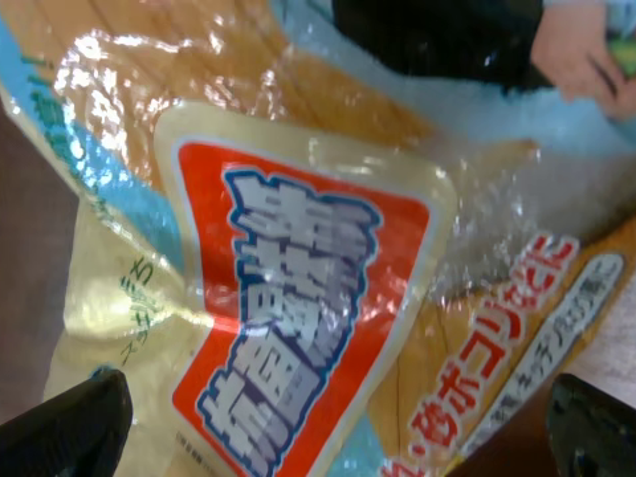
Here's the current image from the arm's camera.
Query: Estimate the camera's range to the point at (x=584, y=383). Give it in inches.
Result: 3.2 in.
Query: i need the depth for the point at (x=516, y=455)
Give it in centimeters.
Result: 13.0 cm.
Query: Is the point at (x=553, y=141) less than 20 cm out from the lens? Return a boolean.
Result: True
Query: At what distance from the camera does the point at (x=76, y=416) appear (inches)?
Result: 3.0 in.
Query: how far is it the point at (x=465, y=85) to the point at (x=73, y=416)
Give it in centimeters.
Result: 9.7 cm.
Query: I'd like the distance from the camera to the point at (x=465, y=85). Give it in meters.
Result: 0.087 m.
